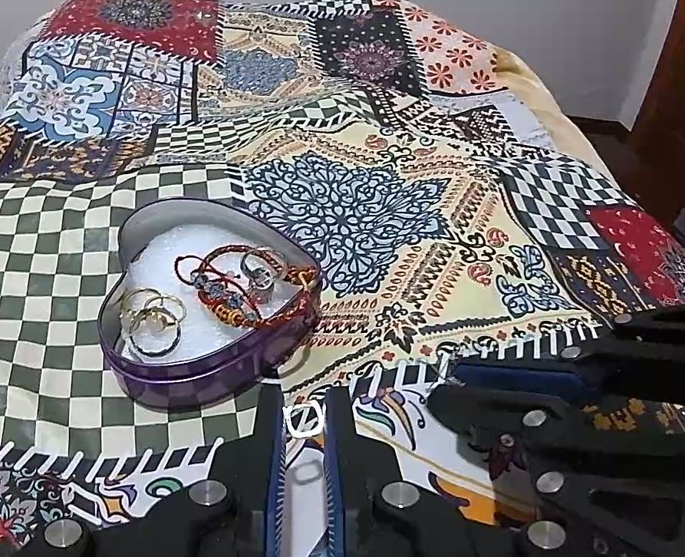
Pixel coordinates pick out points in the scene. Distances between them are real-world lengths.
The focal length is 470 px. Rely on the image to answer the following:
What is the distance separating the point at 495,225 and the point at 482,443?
149 millimetres

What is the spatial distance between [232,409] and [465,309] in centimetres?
11.1

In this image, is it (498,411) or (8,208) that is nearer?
(498,411)

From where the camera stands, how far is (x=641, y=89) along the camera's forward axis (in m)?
1.738

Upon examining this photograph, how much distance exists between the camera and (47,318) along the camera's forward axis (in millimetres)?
201

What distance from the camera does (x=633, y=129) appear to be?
1.827 m

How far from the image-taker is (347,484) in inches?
3.34

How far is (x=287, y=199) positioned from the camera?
0.918 feet

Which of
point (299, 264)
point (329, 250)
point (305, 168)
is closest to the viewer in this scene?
point (299, 264)

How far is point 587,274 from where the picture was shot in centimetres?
27.7

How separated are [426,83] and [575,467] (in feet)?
1.958

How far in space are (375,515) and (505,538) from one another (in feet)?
0.077

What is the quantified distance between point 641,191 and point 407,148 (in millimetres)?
1775

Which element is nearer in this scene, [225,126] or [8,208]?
[8,208]

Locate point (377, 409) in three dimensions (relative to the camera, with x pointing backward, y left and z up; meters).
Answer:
(-0.166, -0.013, -0.047)

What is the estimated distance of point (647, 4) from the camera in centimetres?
146.5

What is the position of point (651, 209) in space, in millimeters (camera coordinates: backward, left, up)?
(-1545, -1215, 271)

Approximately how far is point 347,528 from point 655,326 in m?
0.131

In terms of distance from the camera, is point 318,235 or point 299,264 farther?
point 318,235

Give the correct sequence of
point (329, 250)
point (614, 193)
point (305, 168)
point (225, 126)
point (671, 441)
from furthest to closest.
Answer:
point (225, 126), point (614, 193), point (305, 168), point (329, 250), point (671, 441)

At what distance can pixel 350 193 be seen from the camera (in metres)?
0.294

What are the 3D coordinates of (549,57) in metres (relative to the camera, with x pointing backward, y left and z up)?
(-1.605, -0.838, 0.873)

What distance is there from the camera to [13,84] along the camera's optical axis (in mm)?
397
